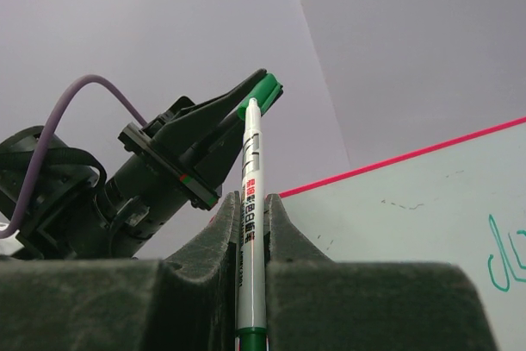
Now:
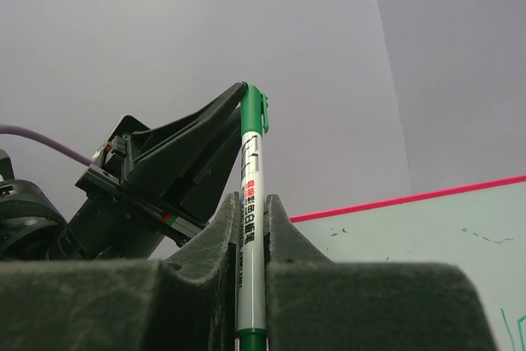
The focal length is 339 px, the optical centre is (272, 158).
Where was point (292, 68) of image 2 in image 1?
[228, 76]
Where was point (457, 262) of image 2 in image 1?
[380, 231]
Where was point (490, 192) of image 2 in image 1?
[401, 165]
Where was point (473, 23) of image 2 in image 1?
[387, 24]
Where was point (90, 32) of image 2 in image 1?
[13, 50]
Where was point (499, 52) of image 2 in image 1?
[411, 48]
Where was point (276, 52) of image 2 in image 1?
[211, 61]
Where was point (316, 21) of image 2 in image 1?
[247, 30]
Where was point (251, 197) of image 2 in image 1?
moved
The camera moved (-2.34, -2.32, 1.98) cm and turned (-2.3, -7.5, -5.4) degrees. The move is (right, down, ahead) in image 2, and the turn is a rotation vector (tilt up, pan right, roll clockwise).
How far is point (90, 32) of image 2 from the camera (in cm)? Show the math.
Match in image 1: (13, 50)
Lens distortion: small
With the camera's turn undone = (13, 50) rotated by (2.3, 7.5, 5.4) degrees = (85, 24)
Disparity in y = 24 − 32 = -8 px, too small to triangulate
Depth ≈ 63.4 cm
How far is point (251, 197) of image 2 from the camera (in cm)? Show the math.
Match in image 1: it moved, so can't triangulate
Depth ≈ 13.5 cm
